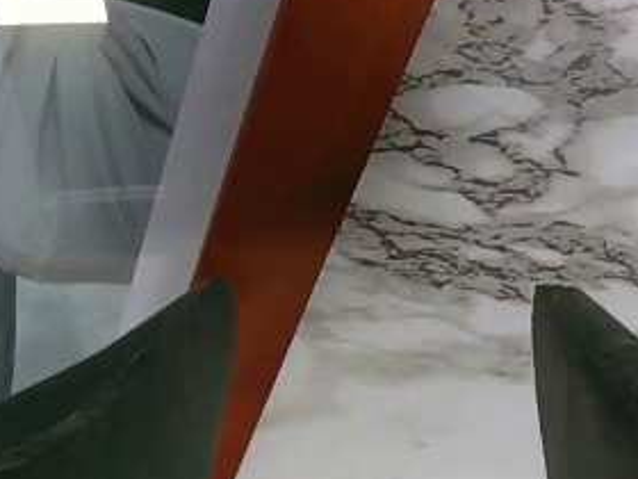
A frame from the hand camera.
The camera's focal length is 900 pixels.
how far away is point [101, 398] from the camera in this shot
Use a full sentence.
As far as I can tell, point [101, 398] is 9.8 cm from the camera.
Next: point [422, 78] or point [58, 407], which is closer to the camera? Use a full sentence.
Between point [422, 78] and point [58, 407], the one that comes first in depth is point [58, 407].
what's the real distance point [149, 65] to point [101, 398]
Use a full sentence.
Measured in 3D, the distance from point [149, 65] to point [101, 398] is 6.2 cm.
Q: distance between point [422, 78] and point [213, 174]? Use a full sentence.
From point [422, 78] to point [213, 174] it is 4.0 cm.
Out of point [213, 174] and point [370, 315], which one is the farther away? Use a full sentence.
Looking at point [213, 174] and point [370, 315], the one further back is point [370, 315].
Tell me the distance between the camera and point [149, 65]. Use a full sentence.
Seen from the camera, point [149, 65] lies at a depth of 14.1 cm.
